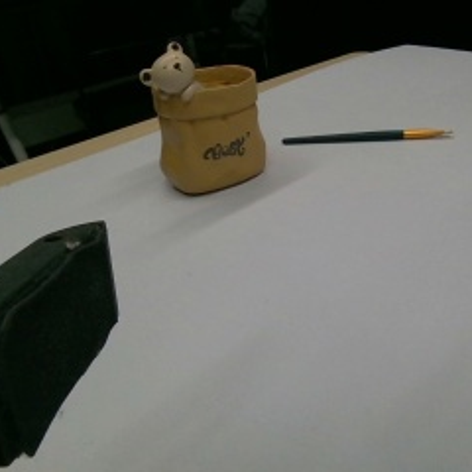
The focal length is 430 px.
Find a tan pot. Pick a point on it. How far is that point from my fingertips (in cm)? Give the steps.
Where the fingertips would meet: pixel (333, 260), depth ~ 11.2 cm
Tan pot: pixel (213, 160), depth ~ 31.3 cm
Forward = object depth - fingertip depth = 31.3 - 11.2 = 20.1 cm
Right of the fingertips ~ -6.9 cm
Down from the fingertips ~ -6.2 cm
Distance = sqrt(forward**2 + right**2 + down**2) = sqrt(20.1**2 + (-6.9)**2 + (-6.2)**2) = 22.1 cm
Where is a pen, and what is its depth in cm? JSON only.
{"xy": [388, 134], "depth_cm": 38.7}
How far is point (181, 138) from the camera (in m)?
0.302
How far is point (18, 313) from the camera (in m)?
0.063
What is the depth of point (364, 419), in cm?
16.7
